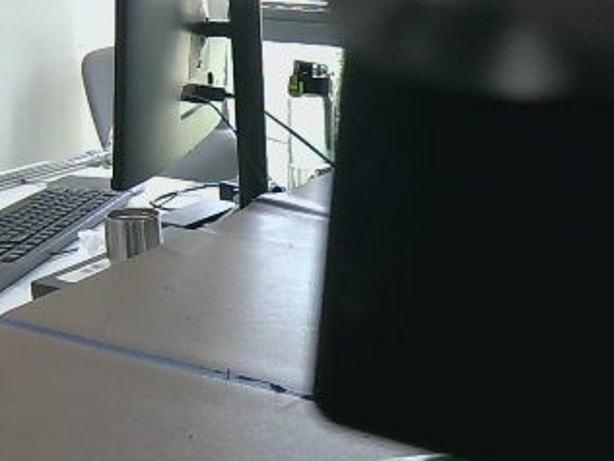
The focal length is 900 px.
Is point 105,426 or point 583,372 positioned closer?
point 583,372

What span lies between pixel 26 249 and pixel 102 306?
433mm

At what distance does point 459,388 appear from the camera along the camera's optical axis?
0.11 meters

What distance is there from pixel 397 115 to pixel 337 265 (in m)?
0.02

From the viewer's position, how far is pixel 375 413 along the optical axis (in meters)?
0.12

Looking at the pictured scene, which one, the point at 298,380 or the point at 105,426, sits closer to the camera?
the point at 105,426

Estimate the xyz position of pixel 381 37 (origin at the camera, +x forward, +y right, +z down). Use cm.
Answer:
(9.6, 0.8, -2.0)

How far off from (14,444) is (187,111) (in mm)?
696

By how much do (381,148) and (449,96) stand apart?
0.01 metres

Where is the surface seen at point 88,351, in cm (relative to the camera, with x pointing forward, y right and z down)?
(69.5, -16.2, 9.1)

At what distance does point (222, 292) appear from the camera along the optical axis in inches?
32.01

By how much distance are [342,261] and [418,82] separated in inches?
1.06

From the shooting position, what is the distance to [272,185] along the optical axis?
1295mm

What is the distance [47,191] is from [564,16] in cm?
143.3

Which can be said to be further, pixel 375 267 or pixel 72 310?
pixel 72 310

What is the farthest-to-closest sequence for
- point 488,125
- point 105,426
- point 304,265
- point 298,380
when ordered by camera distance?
point 304,265, point 298,380, point 105,426, point 488,125

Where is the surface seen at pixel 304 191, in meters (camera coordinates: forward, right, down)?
(1.156, -0.003, -0.049)

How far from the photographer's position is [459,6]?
89 mm

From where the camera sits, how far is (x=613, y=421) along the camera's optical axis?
10.8 centimetres

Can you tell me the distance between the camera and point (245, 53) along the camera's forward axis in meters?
1.21

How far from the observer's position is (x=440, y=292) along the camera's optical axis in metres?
0.11

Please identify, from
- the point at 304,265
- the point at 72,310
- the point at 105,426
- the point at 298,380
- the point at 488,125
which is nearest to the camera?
the point at 488,125

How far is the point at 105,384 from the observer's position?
0.64 m
